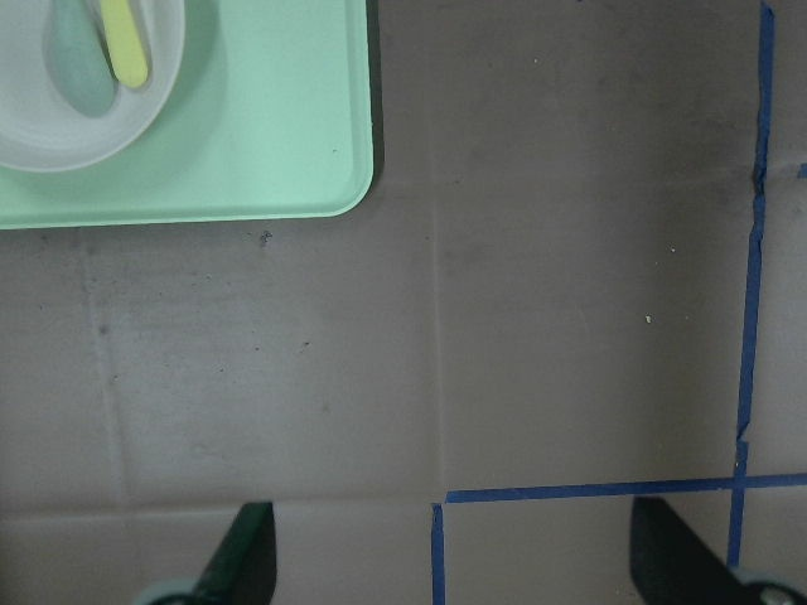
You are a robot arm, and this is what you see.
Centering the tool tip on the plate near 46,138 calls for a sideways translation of 262 millimetres left.
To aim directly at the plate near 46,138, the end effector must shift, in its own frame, up.
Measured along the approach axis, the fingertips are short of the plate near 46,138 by 255 millimetres.
